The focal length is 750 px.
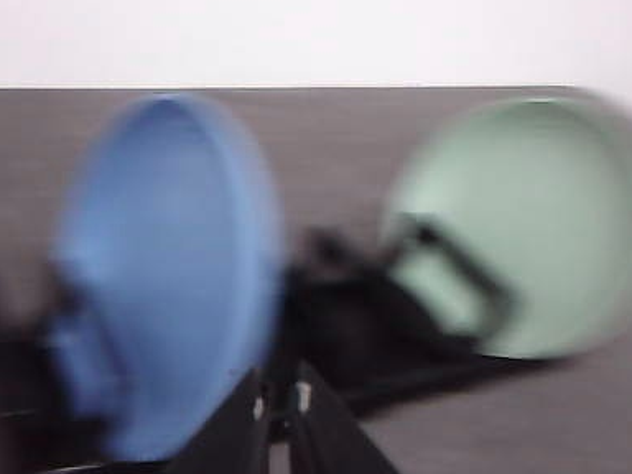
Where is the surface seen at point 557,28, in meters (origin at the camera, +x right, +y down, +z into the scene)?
(0.341, -0.296, 1.072)

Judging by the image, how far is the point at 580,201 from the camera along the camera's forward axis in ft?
1.812

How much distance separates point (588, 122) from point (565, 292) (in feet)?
0.399

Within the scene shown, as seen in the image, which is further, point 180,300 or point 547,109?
point 547,109

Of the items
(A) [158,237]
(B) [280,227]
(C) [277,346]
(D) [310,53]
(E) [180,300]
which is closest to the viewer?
(E) [180,300]

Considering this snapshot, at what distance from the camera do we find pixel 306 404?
11.0cm

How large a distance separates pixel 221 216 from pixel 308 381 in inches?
10.78

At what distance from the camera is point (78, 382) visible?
42.7 cm

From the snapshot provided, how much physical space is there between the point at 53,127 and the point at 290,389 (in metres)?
0.656

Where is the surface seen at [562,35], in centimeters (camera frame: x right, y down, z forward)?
(35.3, -29.0, 108.6)

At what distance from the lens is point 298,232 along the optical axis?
0.656 m

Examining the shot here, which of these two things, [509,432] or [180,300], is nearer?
[180,300]

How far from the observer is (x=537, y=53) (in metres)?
1.086

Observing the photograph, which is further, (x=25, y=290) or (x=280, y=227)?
(x=280, y=227)

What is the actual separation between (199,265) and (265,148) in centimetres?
38.5

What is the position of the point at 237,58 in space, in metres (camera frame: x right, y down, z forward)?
(-0.091, -0.209, 0.863)

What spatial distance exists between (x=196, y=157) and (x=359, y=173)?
0.377 m

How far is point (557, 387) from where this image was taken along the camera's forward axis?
22.28 inches

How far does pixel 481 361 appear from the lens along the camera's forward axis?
1.755ft

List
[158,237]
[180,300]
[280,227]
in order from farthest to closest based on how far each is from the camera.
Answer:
[280,227]
[158,237]
[180,300]

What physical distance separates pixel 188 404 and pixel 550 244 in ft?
1.014

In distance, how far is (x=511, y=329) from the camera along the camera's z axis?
1.777 feet

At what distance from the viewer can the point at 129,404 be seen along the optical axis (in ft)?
1.376
